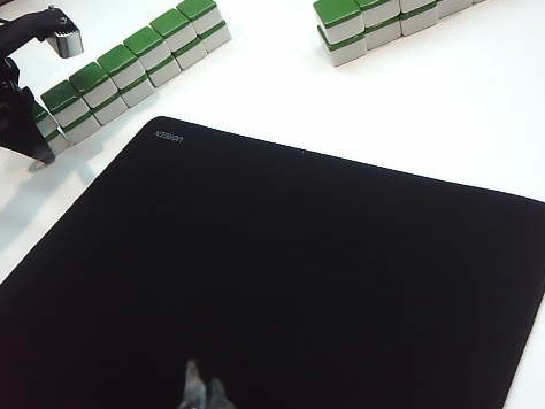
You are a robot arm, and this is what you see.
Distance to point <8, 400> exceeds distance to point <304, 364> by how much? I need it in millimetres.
47
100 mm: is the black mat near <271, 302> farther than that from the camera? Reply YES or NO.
YES
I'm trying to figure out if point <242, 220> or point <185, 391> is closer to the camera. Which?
point <185, 391>
